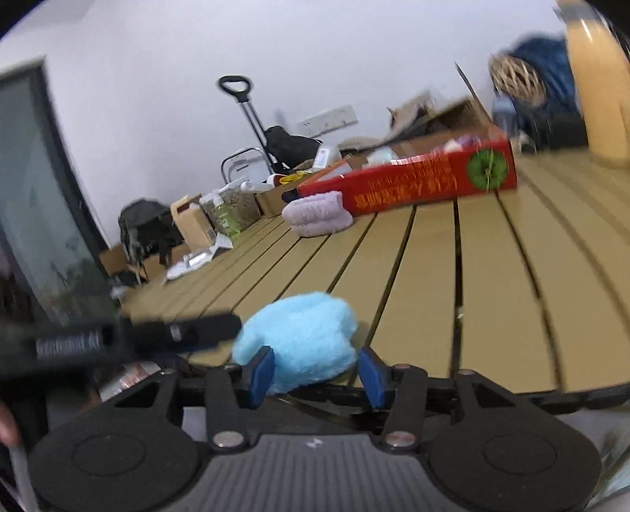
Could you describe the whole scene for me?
A gripper with black and blue parts is at a tan slatted table, with a fluffy light blue item at its jaws. Further back on the table are a rolled purple cloth, a red cardboard box and assorted clutter. Behind it all are a plain white wall, a dark-framed door on the left and a black backpack.
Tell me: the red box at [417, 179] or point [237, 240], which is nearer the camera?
The red box at [417, 179].
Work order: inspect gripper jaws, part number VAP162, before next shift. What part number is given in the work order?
The part number given is VAP162.
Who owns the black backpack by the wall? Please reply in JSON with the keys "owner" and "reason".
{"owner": null, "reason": "The photo doesn't show who the backpack belongs to."}
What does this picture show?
It shows a close-up view from a gripper reaching toward a soft, fluffy item on a slatted table, with boxes and other belongings in the background.
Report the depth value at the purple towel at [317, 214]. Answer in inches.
15.5 inches.
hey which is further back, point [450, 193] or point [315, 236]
Point [315, 236].
